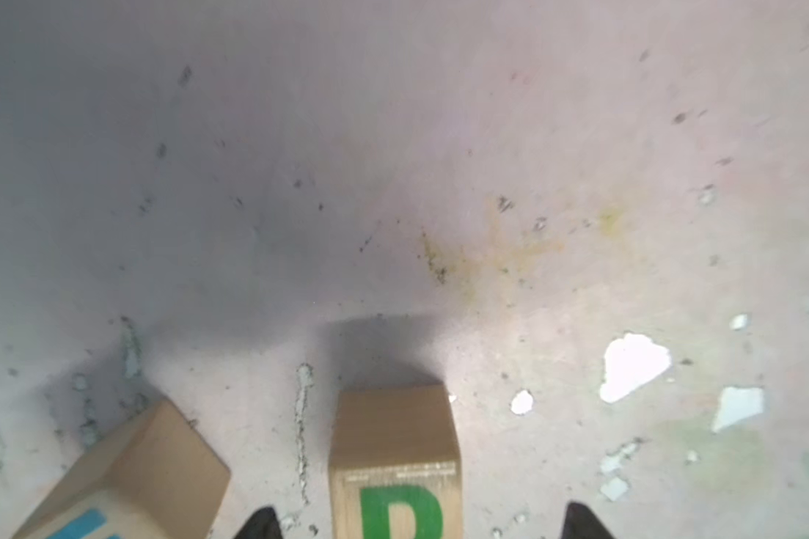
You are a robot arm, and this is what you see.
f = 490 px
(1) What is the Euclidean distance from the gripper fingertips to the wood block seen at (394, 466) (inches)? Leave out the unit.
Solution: 0.5
